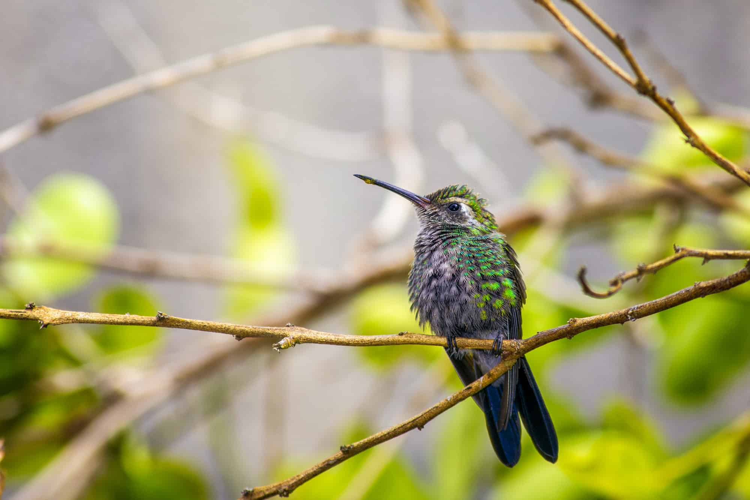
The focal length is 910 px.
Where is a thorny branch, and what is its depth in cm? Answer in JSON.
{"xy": [232, 329], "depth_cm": 19.5}
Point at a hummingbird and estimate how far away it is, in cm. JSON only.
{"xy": [476, 309], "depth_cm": 26.3}
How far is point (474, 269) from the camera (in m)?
0.262
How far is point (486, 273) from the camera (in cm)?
25.9
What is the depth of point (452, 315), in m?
0.269
